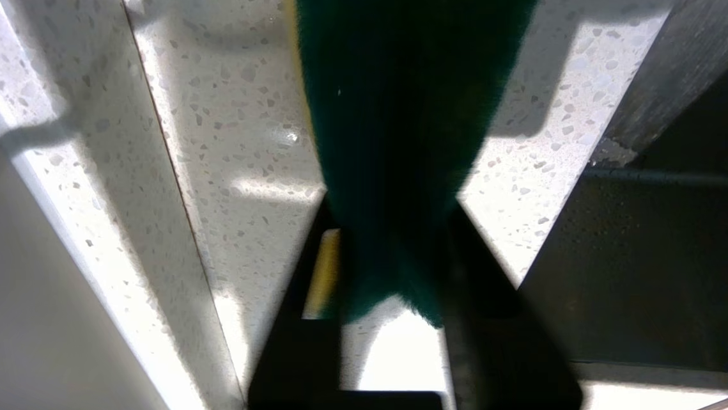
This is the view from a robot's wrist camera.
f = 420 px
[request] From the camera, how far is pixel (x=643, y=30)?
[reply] Depth: 0.123 meters.
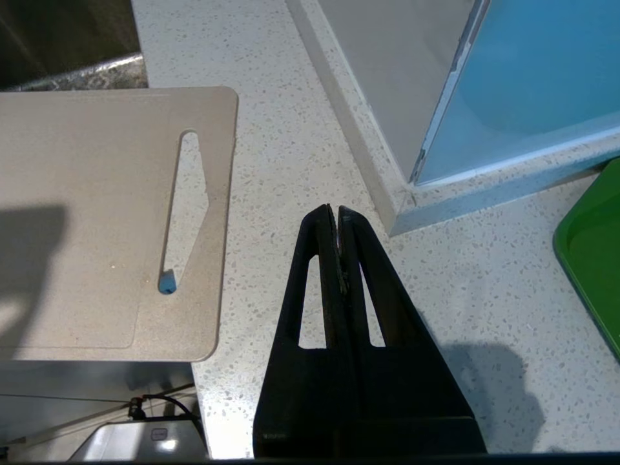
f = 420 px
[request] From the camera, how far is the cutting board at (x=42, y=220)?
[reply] Depth: 0.319 meters.
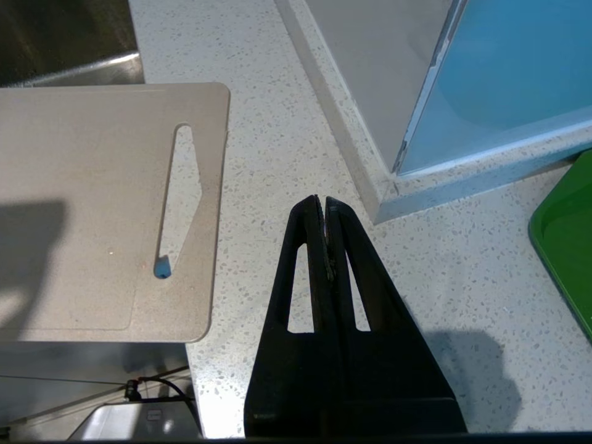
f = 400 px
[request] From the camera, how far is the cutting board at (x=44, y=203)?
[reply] Depth: 0.324 meters.
